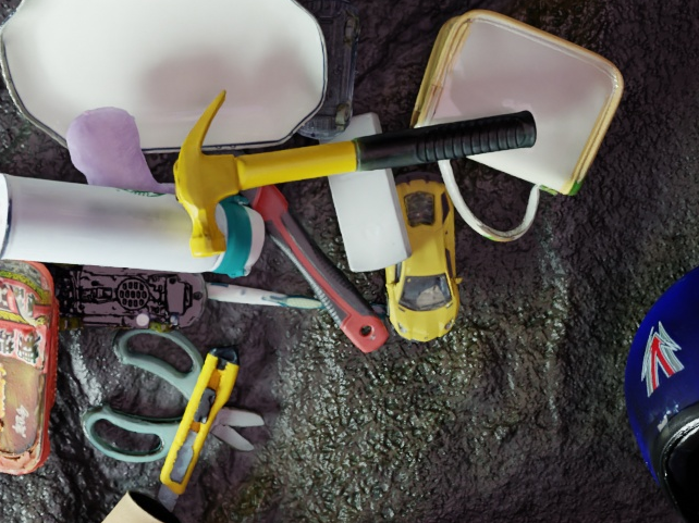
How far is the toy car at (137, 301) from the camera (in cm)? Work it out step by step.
Edges: (56, 296), (207, 298)
Real size parallel to the image plane: about 13.4 cm
Size in pixels = sqrt((207 - 56)^2 + (298 - 296)^2) = 151 px
Focal length: about 1000 px
Depth = focal length * real size / size in pixels = 1000 * 13.4 / 151 = 88.7 cm
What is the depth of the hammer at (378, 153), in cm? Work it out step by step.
Edges: (190, 235), (533, 116)
Real size parallel to the image plane: about 29.6 cm
Size in pixels = sqrt((533 - 190)^2 + (235 - 116)^2) = 363 px
Depth = focal length * real size / size in pixels = 1000 * 29.6 / 363 = 81.5 cm
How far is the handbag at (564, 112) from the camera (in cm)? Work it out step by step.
Edges: (555, 36), (473, 230)
Real size parallel to the image plane: about 18.6 cm
Size in pixels = sqrt((555 - 473)^2 + (230 - 36)^2) = 211 px
Depth = focal length * real size / size in pixels = 1000 * 18.6 / 211 = 88.2 cm
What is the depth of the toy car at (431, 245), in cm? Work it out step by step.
Edges: (423, 172), (422, 342)
Real size parallel to the image plane: about 15.3 cm
Size in pixels = sqrt((423 - 422)^2 + (342 - 172)^2) = 170 px
Depth = focal length * real size / size in pixels = 1000 * 15.3 / 170 = 90.0 cm
